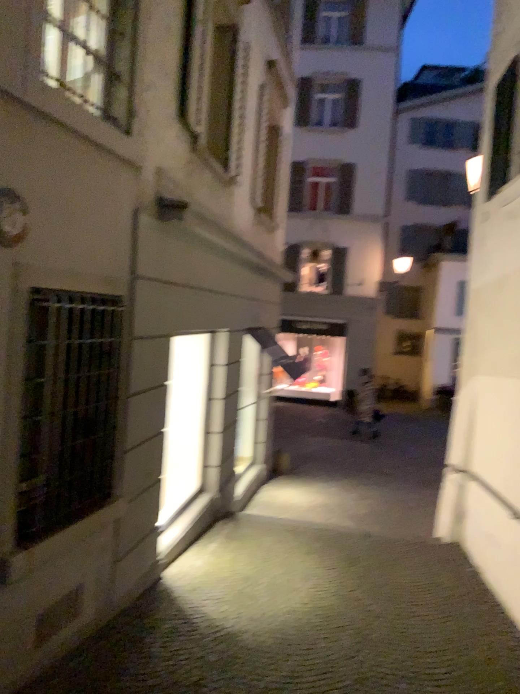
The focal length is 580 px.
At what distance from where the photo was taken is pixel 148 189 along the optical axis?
14.2 ft

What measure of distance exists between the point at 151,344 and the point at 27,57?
2333 mm

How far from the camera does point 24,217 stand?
2904 millimetres

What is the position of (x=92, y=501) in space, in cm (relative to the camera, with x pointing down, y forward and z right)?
(107, 383, -111)

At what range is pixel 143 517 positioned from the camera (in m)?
4.75

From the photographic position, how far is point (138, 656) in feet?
12.1

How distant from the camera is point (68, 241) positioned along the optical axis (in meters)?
3.33

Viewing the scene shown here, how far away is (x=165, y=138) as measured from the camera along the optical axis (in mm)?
4551

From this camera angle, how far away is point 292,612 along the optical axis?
4.55 m

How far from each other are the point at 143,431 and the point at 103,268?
1.50m

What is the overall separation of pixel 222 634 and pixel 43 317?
259 centimetres

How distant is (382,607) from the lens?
4.75 metres

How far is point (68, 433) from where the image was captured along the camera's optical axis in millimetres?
3715

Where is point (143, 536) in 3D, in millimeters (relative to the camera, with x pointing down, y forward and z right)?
(1627, 4762, -952)

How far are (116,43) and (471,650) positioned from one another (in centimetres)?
492

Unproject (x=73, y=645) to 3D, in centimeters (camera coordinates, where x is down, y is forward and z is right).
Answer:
(197, 373, -120)
